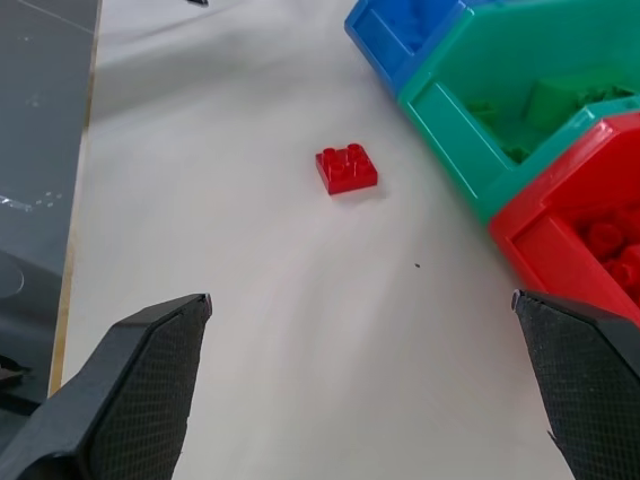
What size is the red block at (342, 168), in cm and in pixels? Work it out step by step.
Real size ≈ 3.2 cm
Edge pixels: (320, 173), (371, 162)
Size in the image = √((371 - 320)² + (173 - 162)²) = 52 px
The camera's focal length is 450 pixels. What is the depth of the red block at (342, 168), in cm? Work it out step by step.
Distance = focal length · real size / size in the image = 450 · 3.2 / 52 = 27.7 cm
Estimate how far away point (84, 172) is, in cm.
28.1
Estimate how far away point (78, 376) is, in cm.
6.4
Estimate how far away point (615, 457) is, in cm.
6.8
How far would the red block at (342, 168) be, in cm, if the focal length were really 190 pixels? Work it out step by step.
Distance = focal length · real size / size in the image = 190 · 3.2 / 52 = 11.7 cm
